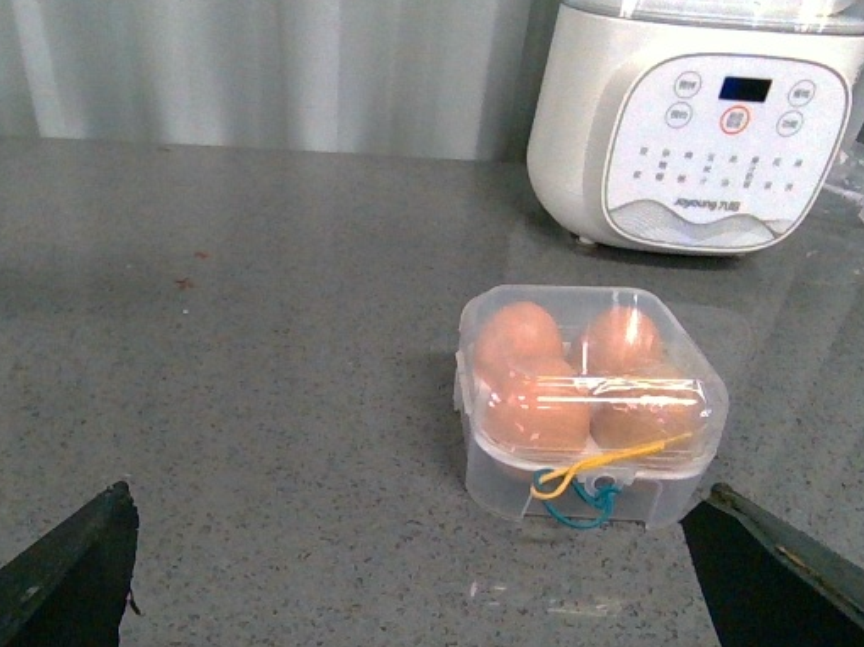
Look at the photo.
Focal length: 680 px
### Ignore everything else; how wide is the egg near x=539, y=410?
roughly 4 centimetres

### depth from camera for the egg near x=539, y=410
roughly 25 centimetres

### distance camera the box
roughly 26 centimetres

